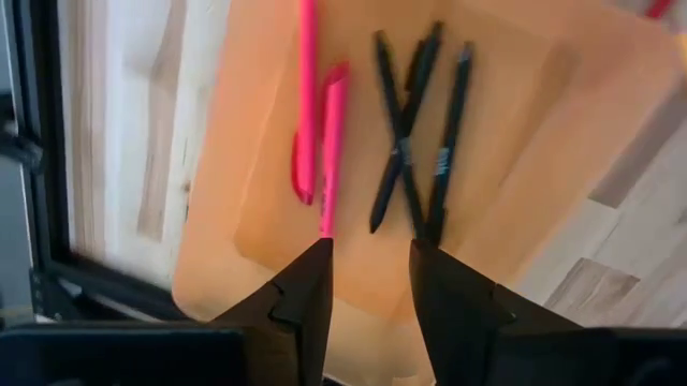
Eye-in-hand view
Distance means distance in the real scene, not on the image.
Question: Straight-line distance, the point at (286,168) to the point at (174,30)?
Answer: approx. 0.114 meters

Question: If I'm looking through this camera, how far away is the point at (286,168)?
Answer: approx. 0.251 meters

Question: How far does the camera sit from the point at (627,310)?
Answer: approx. 0.250 meters

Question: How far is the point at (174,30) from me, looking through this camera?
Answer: approx. 0.222 meters

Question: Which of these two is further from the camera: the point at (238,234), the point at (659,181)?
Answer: the point at (238,234)

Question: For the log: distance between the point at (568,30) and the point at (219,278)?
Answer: approx. 0.303 meters

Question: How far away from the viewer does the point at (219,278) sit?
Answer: approx. 0.298 meters

